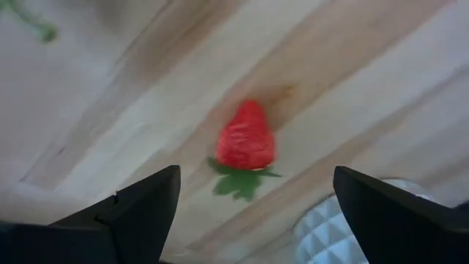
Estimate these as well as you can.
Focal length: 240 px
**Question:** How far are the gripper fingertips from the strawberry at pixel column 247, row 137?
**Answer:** 2 cm

